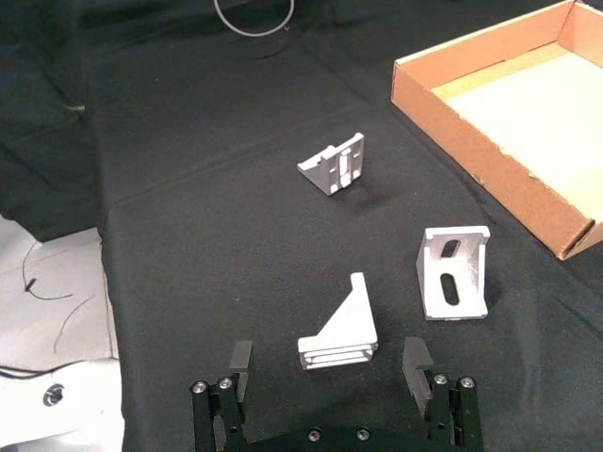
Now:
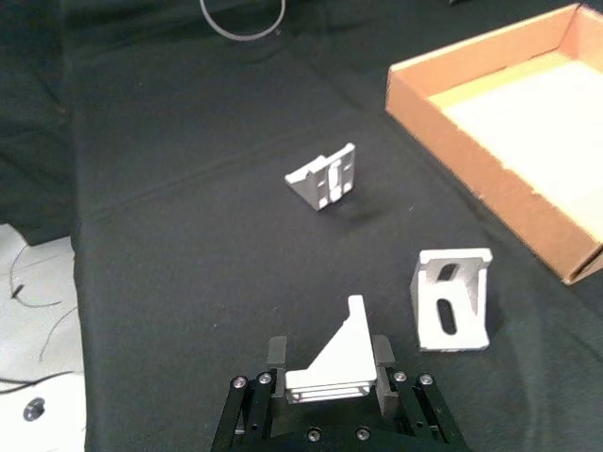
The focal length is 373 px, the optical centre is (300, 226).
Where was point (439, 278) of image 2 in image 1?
[442, 255]
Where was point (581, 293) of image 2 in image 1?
[573, 268]
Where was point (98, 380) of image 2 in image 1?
[133, 349]
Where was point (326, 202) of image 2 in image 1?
[337, 188]
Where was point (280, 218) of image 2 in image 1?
[294, 203]
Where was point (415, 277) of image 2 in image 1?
[421, 253]
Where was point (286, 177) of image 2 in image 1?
[299, 165]
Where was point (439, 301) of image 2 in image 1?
[443, 276]
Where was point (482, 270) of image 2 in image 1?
[482, 246]
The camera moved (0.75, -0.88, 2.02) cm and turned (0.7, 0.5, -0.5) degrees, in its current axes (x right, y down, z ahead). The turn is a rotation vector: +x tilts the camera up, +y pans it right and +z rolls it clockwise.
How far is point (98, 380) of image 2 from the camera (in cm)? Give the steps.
Match in image 1: (133, 349)
Lens distortion: small
Without the rotation = (133, 349) rotated by (-0.7, -0.5, 0.5) degrees = (127, 353)
Disparity in x = 127 - 98 = 29 px
Pixels from centre = 127 - 300 = -173 px
Depth = (focal length * move right - pixels from centre * move ahead) / disparity = (373 * 0.75 - (-173) * 2.02) / 29 = (279.75 - (-349.46)) / 29 = 629.21 / 29 = 21.7 cm
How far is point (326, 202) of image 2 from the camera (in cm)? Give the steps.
Match in image 1: (337, 188)
Lens distortion: small
Without the rotation = (337, 188) rotated by (-0.7, -0.5, 0.5) degrees = (334, 193)
Disparity in y = 193 - 202 = -9 px, too small to triangulate
Depth by eye ≈ 26.3 cm
